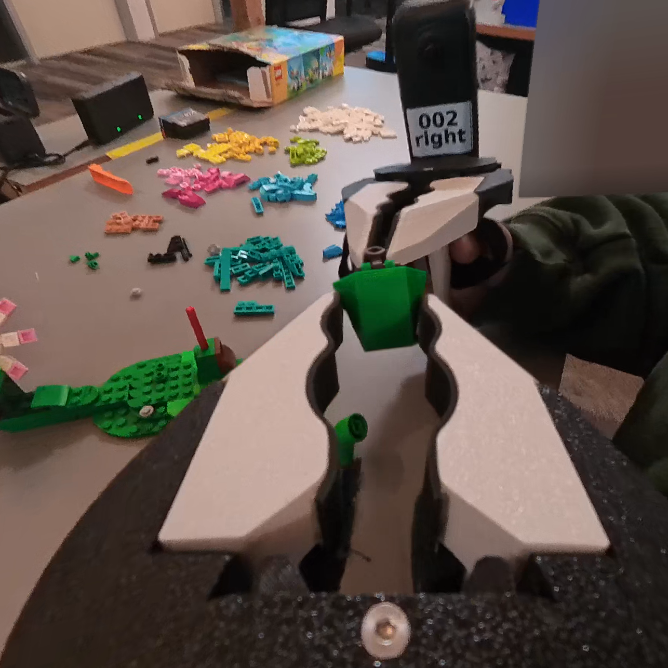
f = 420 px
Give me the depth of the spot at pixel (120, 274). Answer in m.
Somewhere near 0.397 m.
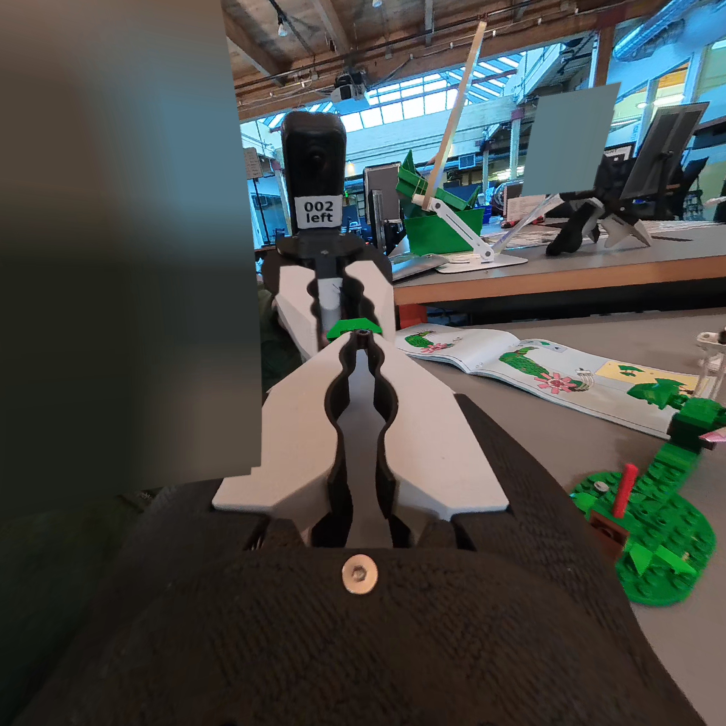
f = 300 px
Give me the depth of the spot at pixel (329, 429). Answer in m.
Somewhere near 0.083 m.
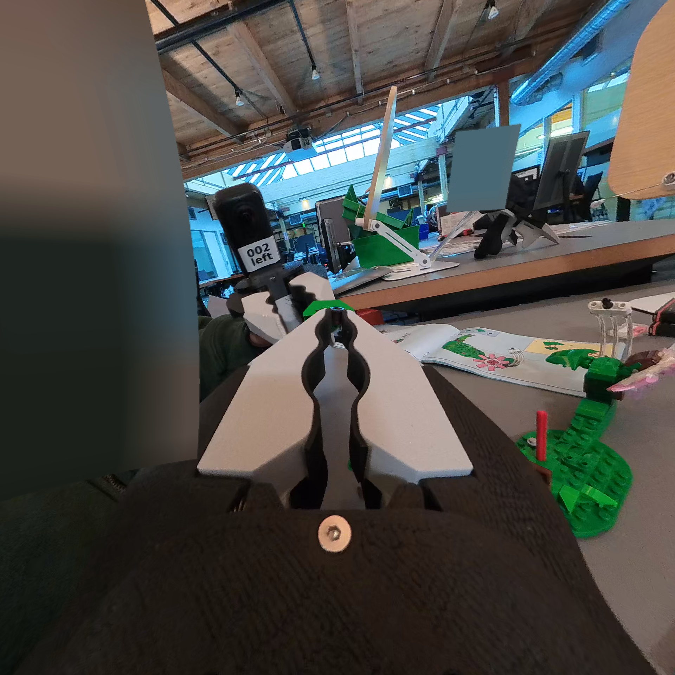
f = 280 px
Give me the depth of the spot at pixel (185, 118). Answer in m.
Somewhere near 4.548 m.
